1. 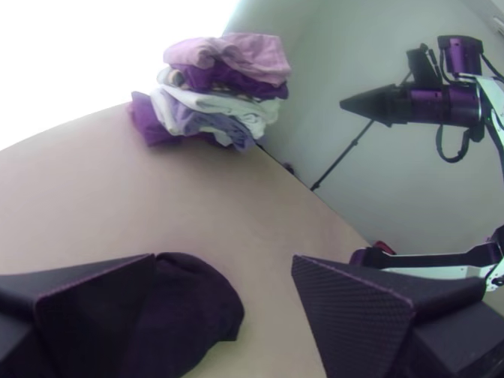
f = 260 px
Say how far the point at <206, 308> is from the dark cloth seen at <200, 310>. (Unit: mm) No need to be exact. 9mm
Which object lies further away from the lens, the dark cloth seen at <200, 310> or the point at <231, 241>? the point at <231, 241>
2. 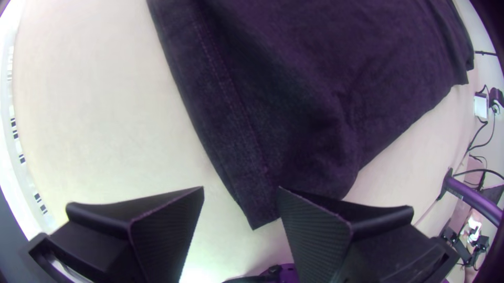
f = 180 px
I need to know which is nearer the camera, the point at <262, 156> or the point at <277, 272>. the point at <262, 156>
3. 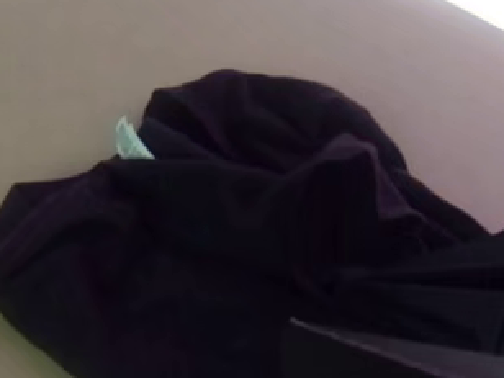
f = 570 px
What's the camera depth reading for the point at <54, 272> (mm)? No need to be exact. 245mm
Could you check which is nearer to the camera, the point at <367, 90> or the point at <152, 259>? the point at <152, 259>
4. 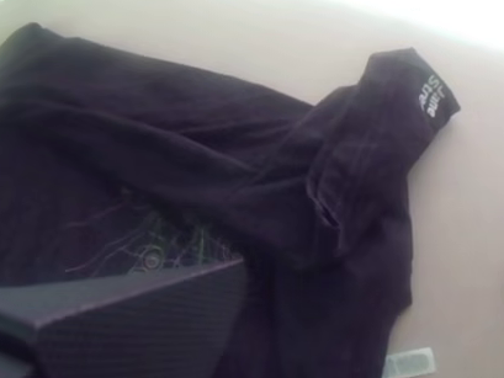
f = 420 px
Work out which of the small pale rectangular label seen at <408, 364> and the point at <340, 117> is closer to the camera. the small pale rectangular label seen at <408, 364>
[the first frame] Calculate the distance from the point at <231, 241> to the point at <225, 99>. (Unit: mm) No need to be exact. 281mm
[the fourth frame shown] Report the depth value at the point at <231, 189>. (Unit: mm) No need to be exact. 278mm
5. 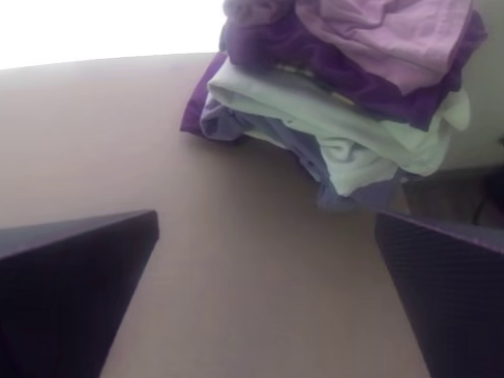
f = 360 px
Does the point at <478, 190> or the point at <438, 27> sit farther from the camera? the point at <478, 190>
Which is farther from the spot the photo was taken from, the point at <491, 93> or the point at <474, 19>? the point at <491, 93>
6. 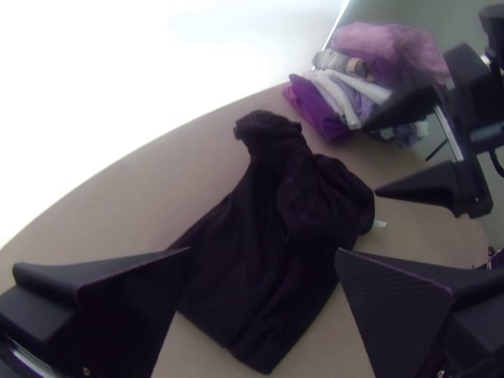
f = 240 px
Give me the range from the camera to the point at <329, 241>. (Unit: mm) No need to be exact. 270mm
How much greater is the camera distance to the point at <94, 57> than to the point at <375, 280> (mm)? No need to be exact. 225mm
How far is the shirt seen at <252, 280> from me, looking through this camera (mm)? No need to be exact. 228mm
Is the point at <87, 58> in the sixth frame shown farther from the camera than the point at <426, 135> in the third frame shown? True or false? false
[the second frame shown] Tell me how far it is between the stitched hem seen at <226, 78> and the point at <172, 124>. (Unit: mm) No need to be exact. 45mm
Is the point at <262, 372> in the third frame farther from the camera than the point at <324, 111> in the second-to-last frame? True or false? false
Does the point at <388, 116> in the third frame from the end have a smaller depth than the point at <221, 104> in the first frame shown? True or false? true
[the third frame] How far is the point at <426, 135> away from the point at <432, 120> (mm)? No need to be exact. 23mm
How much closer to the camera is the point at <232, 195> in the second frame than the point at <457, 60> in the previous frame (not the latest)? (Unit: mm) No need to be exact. 142mm
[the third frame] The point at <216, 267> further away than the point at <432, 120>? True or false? false
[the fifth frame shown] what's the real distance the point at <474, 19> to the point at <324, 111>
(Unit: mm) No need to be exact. 192mm
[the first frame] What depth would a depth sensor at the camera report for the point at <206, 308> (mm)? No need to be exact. 333mm
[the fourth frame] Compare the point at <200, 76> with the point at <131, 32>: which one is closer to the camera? the point at <200, 76>
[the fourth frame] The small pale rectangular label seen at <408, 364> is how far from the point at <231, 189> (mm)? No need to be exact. 154mm
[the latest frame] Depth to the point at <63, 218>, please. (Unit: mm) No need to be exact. 240mm
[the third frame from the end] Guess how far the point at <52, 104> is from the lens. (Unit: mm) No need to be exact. 391mm
